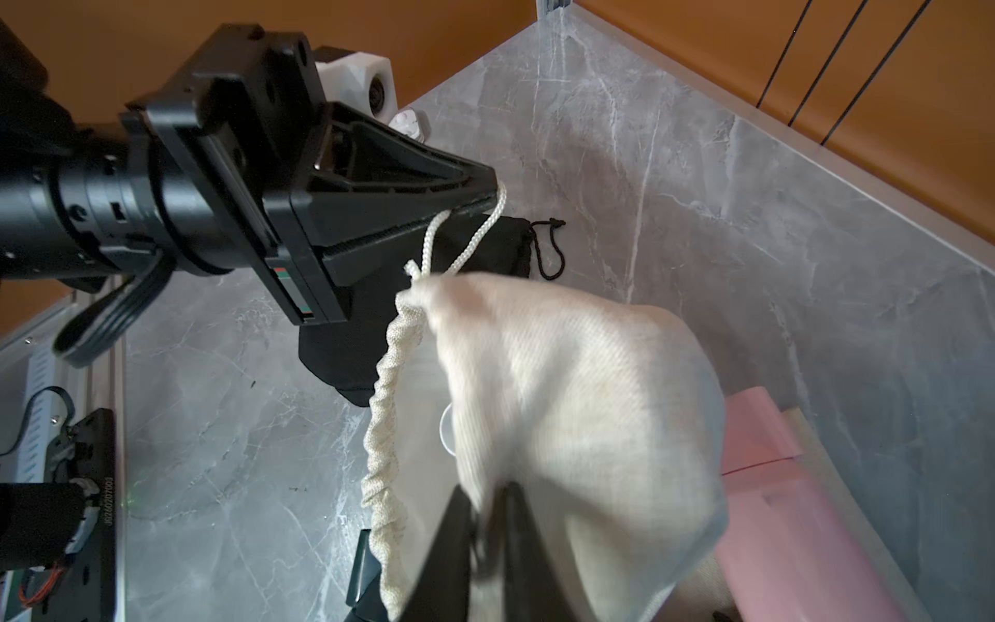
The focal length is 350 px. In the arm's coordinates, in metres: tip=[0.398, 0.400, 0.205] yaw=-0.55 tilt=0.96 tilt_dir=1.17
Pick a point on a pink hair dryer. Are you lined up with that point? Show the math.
Pink hair dryer: at (799, 573)
Going straight down, the gripper lands at: (488, 502)
Error right in the picture: about 0.123 m
Error up in the picture: about -0.027 m
Picture right, in the arm's axes = (cos(yaw), sin(yaw)) = (cos(-0.55), sin(-0.55)) = (0.853, -0.523)
Picture up, in the arm's axes = (-sin(yaw), cos(yaw)) = (0.523, 0.853)
Move = error right * picture right + error up * picture up = 0.123 * (0.853, -0.523) + (-0.027) * (0.523, 0.853) = (0.091, -0.087) m
Goal = tip + move = (0.398, 0.400) + (0.091, -0.087) = (0.489, 0.313) m
Distance to move = sqrt(0.091^2 + (-0.087)^2) = 0.126 m
Lined up (within 0.02 m)? 0.126 >= 0.02, so no
